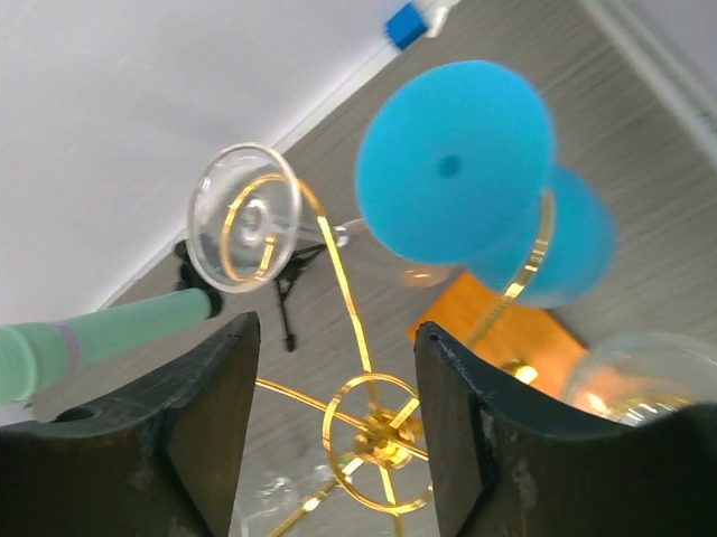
Query: Tell me the distance from the viewpoint to the point at <530, 112>.
Result: 6.4 inches
Query: Looking at this photo, is the point at <249, 55> farther from the camera than the point at <508, 208>? Write 1 for yes and 0 for no.
Result: 1
Query: Give me the range from the camera to the point at <412, 77>.
Result: 22.2 inches
